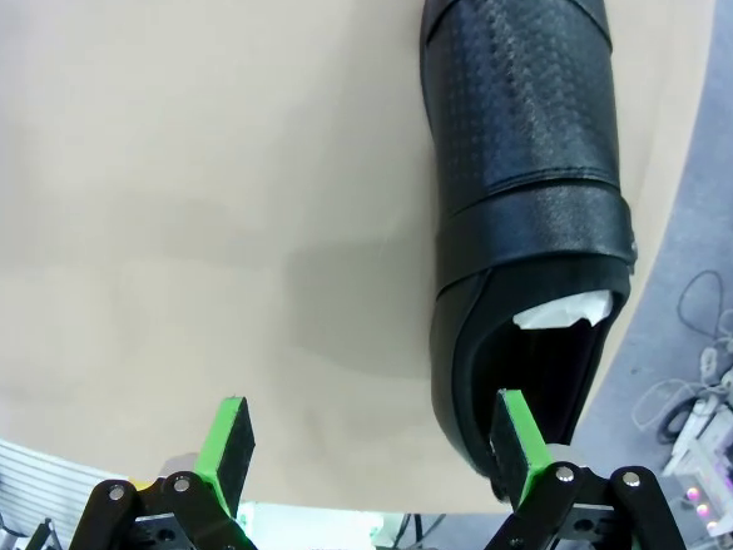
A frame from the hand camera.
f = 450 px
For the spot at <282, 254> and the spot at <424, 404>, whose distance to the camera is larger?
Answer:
spot at <424, 404>
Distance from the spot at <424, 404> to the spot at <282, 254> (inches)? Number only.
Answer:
5.2
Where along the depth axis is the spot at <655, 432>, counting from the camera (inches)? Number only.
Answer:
62.1
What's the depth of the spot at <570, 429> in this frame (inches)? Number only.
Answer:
7.5
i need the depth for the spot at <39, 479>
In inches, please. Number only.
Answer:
20.9
